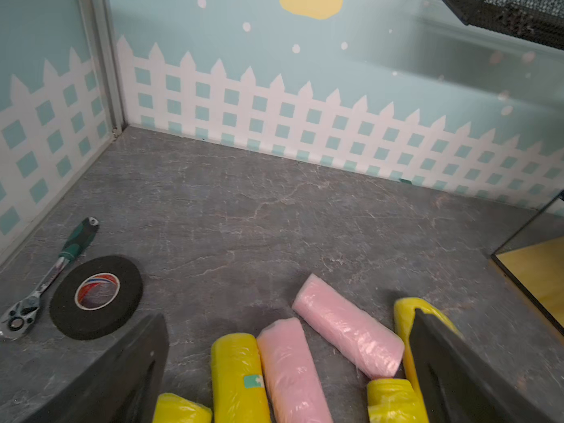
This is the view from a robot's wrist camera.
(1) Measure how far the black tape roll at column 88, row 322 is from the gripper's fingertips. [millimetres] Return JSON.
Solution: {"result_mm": 302}
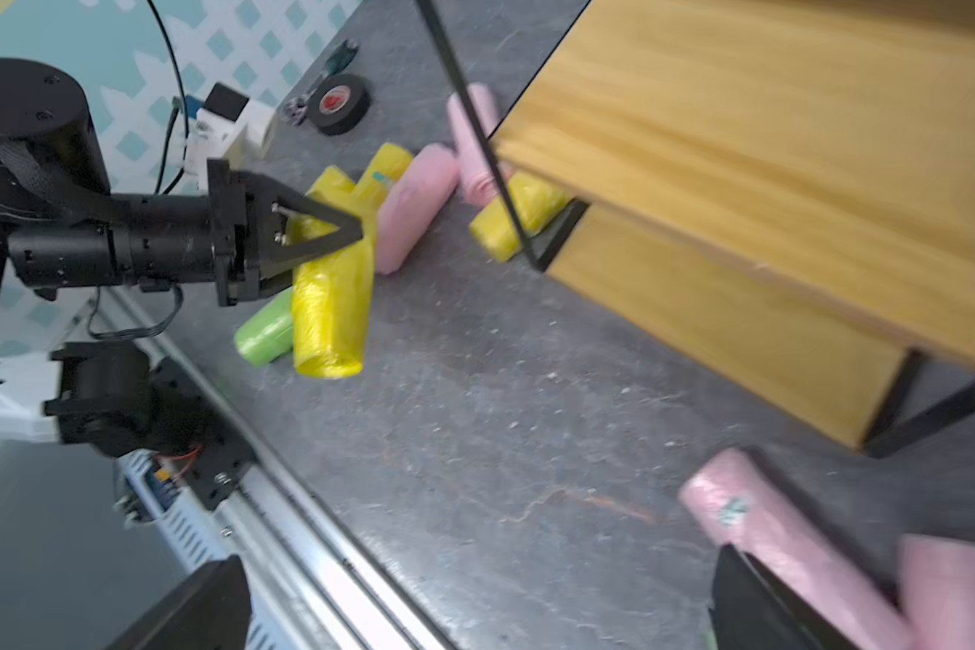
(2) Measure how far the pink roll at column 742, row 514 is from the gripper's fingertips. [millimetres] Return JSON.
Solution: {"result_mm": 295}
